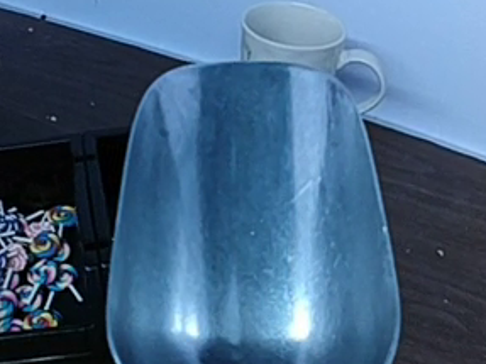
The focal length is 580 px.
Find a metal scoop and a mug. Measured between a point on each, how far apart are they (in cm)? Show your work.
Metal scoop: pixel (258, 314), depth ≈ 12.5 cm
Mug: pixel (298, 29), depth ≈ 52.3 cm
Difference in the image plane ≈ 16.3 cm
Depth difference = 52.3 − 12.5 = 39.8 cm
Distance = √(difference in the image plane² + depth difference²) = √(16.3² + 39.8²) = 43.0 cm
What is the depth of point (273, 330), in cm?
12.3
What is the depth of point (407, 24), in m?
0.583
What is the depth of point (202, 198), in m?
0.138
